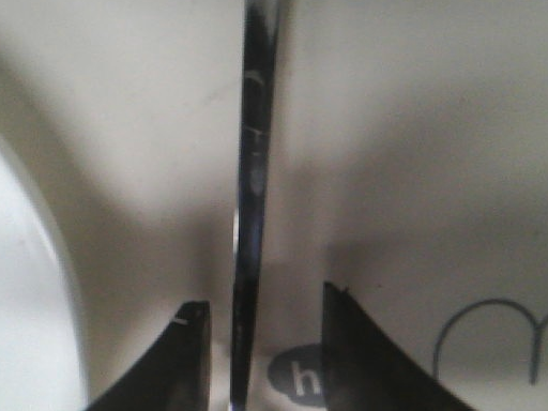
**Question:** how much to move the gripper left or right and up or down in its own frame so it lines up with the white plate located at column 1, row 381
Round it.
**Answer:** Shift 7 centimeters to the left and 2 centimeters down.

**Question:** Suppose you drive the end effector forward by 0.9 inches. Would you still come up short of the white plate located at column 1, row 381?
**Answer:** nope

